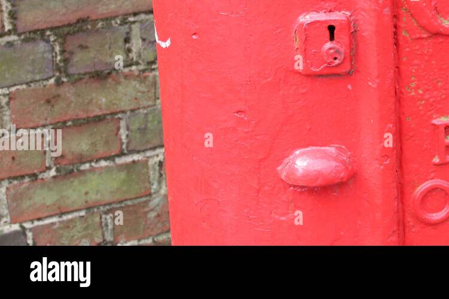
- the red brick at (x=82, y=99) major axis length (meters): 0.19
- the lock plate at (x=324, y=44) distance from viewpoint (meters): 1.28
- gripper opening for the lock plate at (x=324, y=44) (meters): 0.05
